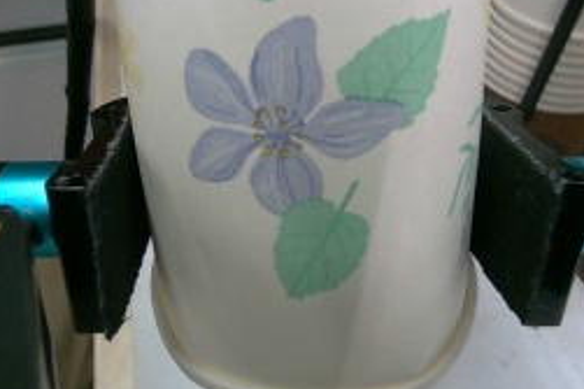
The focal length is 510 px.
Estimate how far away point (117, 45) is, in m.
0.302
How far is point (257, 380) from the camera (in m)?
0.087
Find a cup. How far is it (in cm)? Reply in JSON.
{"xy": [303, 52], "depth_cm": 6.7}
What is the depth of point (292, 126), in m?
0.071
